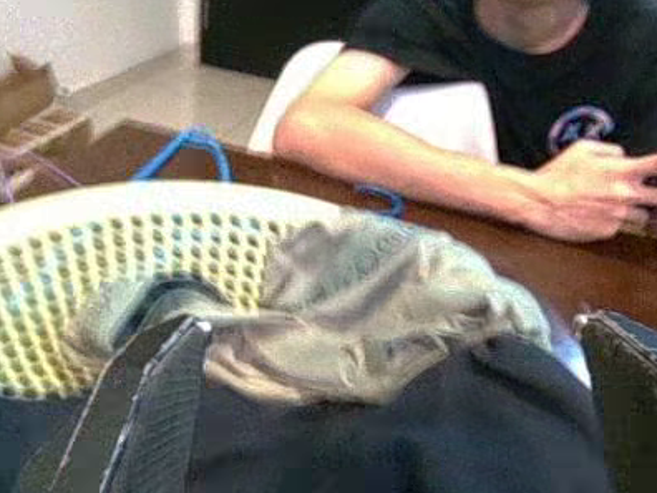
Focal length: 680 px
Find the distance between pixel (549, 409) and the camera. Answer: roughly 25.4 cm
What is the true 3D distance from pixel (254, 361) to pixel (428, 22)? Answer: roughly 54.7 cm
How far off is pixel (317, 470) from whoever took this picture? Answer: roughly 26.6 cm
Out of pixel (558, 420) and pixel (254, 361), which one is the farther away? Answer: pixel (254, 361)
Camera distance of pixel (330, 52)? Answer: roughly 77.8 cm
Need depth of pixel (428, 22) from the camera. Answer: roughly 78.3 cm
